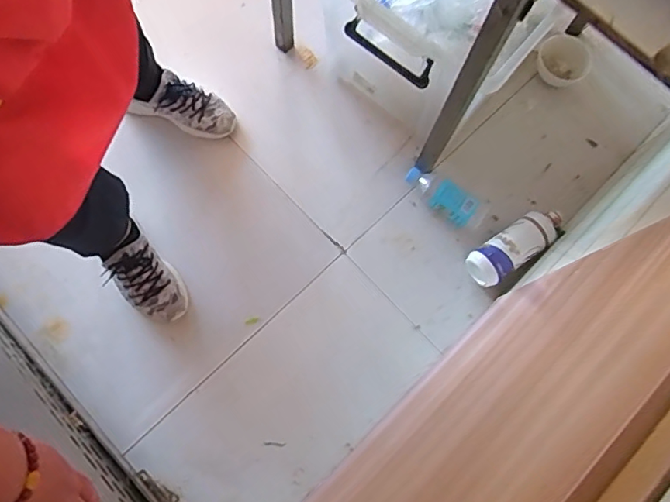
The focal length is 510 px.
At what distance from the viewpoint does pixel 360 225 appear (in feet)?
3.530

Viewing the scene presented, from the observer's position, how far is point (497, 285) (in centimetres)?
101.7

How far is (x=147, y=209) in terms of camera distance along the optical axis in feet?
3.486

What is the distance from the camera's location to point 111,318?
3.320 feet

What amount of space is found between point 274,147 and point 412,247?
1.322 ft

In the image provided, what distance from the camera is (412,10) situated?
3.020 ft

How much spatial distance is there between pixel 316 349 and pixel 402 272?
23.7 centimetres

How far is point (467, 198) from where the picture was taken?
3.376 feet

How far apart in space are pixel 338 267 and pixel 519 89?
62.2cm

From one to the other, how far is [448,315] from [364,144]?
0.416 m

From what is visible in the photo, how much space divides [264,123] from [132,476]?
786 mm

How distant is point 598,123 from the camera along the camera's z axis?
110.8 cm

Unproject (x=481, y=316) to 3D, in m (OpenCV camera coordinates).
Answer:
(0.295, 0.132, 1.021)

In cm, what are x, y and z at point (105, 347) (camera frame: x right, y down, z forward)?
(-45.0, 18.9, 99.3)

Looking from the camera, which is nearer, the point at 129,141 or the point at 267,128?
the point at 129,141

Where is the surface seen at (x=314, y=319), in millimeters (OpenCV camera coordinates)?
(-42, 139, 1027)

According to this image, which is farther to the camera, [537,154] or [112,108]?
[537,154]

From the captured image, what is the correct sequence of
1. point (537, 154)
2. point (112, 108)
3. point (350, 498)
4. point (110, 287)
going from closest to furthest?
point (112, 108) → point (350, 498) → point (110, 287) → point (537, 154)

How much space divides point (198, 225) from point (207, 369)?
299mm

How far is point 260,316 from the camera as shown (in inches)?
40.42

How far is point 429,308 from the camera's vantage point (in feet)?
3.376

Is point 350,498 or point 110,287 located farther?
point 110,287

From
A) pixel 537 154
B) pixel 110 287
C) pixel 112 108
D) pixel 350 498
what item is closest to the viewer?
pixel 112 108
